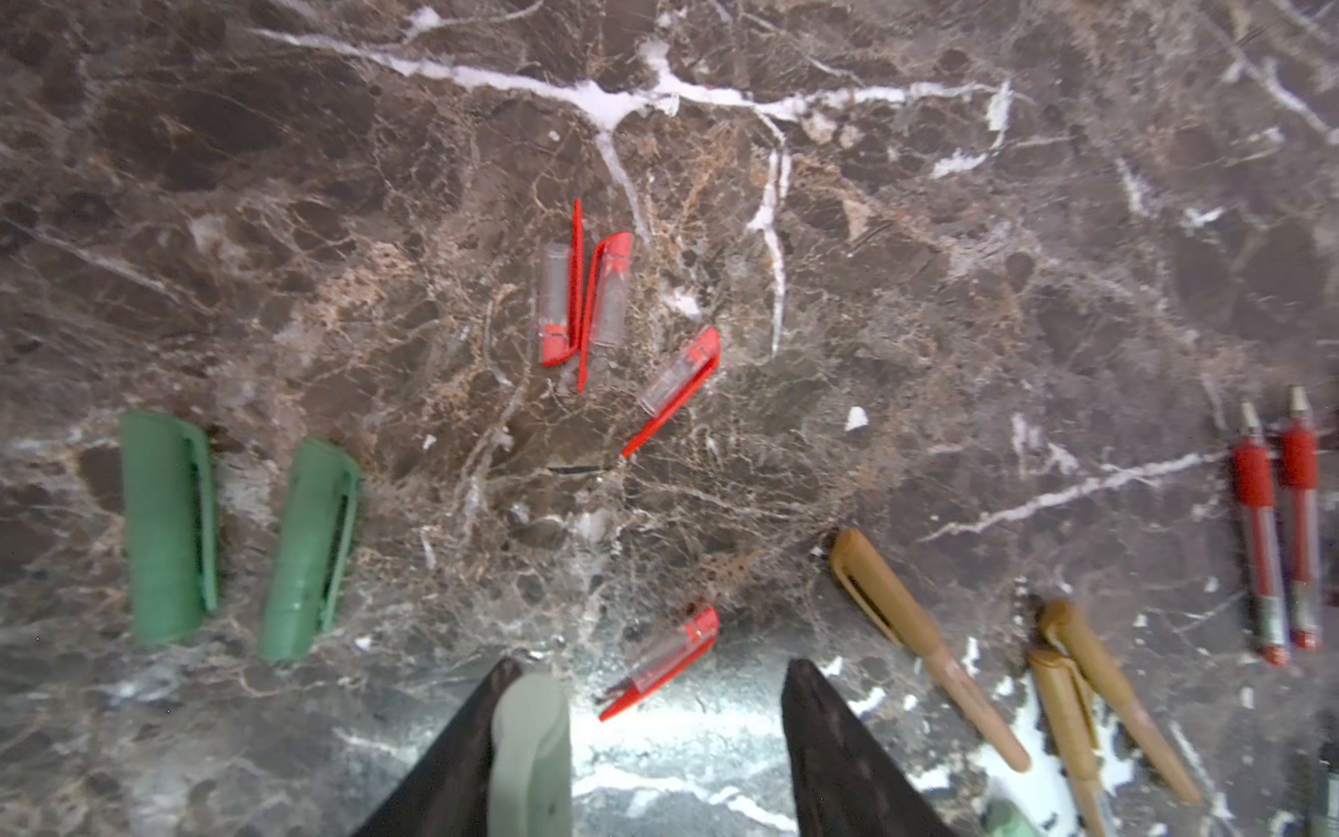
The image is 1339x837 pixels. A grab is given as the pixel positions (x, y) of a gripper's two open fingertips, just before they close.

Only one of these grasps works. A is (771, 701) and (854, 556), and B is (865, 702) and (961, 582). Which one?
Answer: B

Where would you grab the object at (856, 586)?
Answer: [[905, 687], [953, 622]]

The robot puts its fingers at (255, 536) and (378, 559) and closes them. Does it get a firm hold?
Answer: Yes

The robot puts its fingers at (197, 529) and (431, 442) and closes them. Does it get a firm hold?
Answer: No

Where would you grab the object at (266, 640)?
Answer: [[270, 679], [352, 411]]

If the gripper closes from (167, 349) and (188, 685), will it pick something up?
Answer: Yes

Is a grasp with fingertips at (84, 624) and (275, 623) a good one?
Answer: No

